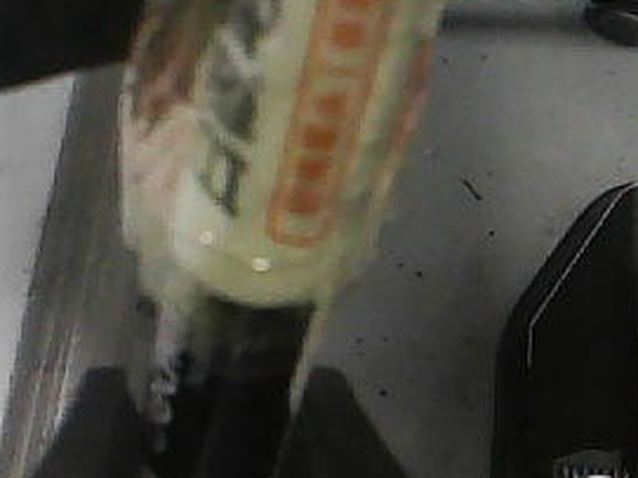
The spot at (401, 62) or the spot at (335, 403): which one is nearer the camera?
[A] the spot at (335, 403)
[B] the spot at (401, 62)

B

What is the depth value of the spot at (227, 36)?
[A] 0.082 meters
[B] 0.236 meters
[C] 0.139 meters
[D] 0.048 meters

A

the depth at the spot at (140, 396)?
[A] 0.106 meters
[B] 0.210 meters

A

